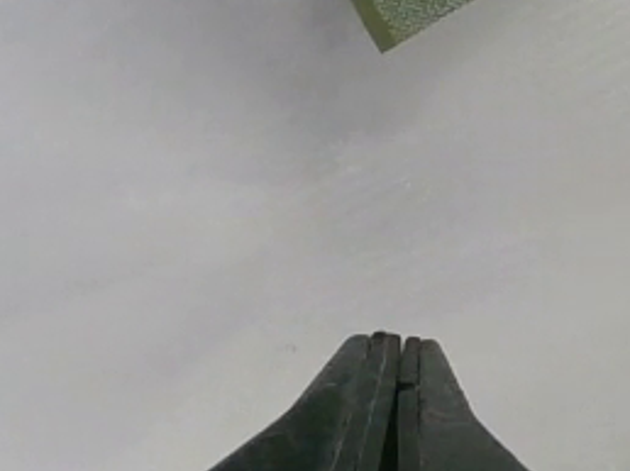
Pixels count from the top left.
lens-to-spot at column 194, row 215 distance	7.1 inches
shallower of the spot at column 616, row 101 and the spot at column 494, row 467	the spot at column 494, row 467
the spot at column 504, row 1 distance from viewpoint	6.0 inches
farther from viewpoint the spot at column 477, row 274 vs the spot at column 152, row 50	the spot at column 477, row 274
